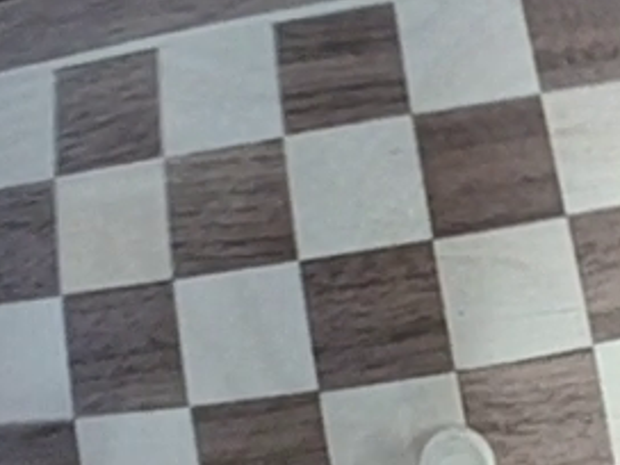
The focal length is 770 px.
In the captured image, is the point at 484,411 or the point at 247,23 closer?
the point at 484,411

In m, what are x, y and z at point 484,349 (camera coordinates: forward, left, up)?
(0.164, -0.038, -0.026)

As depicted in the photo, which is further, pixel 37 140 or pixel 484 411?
pixel 37 140

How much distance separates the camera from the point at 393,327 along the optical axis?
16.8 cm

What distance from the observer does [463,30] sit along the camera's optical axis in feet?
0.58

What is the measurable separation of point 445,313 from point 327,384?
0.03 m

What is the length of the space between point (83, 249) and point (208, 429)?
0.175ft

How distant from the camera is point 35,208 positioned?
191 millimetres

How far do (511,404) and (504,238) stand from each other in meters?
0.04

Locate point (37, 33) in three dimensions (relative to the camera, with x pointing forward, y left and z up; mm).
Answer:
(200, 77, 53)

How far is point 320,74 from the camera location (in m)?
0.18

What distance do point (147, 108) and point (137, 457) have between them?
84mm

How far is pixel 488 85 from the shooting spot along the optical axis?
17.3 cm

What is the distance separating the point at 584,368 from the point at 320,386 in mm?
58

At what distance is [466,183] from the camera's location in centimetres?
17.0

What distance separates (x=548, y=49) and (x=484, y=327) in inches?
2.65

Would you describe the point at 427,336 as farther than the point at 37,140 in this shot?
No

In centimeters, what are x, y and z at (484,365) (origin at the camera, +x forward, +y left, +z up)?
(16.3, -3.7, -2.9)

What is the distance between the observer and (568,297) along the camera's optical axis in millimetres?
162

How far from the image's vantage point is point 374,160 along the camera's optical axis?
175 millimetres

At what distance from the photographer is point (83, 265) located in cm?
18.6
